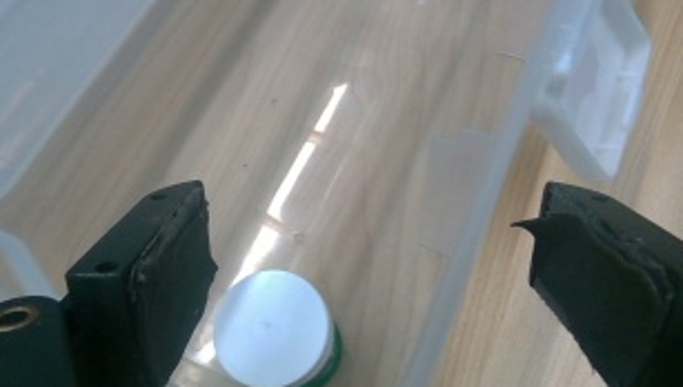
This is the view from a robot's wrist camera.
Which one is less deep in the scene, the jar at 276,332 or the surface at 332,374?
The jar at 276,332.
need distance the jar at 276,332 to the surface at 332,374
5.4 centimeters.
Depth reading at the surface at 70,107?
28.6 centimeters.
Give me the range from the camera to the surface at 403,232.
23.2 centimeters.
